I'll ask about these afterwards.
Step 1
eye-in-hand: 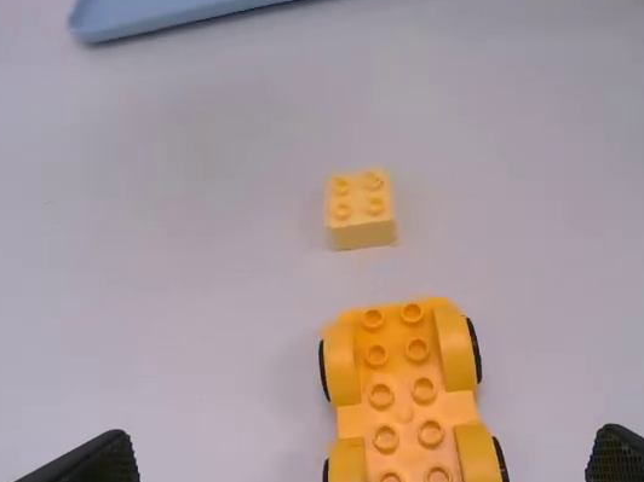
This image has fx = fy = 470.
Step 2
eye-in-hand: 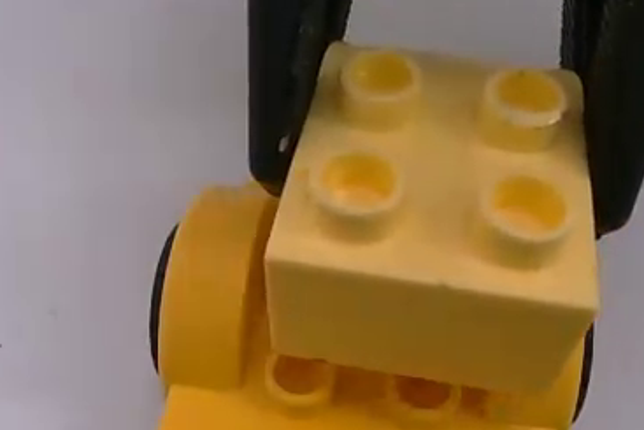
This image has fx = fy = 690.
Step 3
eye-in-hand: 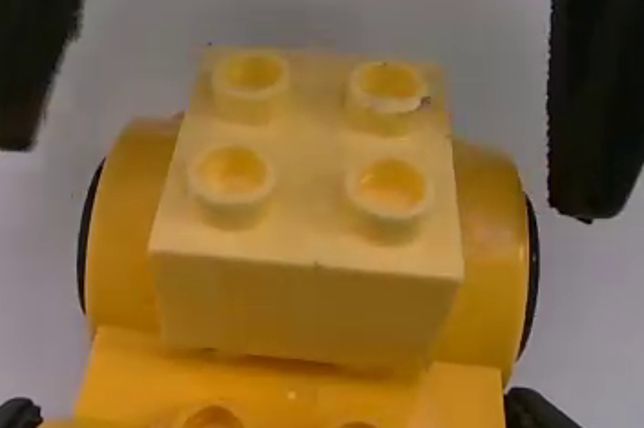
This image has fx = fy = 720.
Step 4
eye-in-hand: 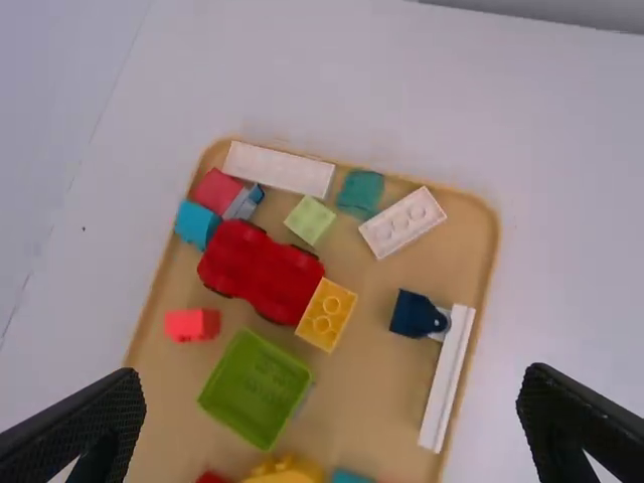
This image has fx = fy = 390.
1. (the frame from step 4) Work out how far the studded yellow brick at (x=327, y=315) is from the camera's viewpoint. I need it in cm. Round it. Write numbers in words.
Thirty centimetres.
